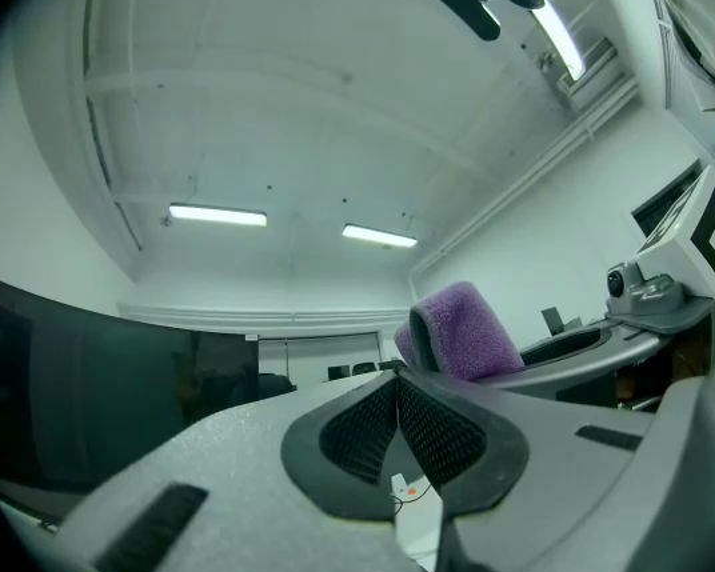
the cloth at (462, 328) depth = 3.8in.
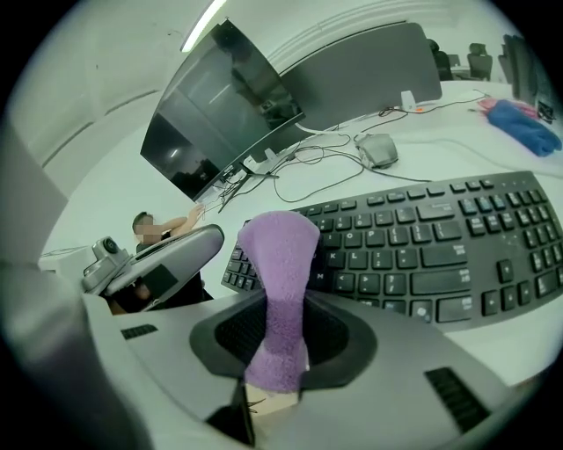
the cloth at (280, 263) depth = 4.1in.
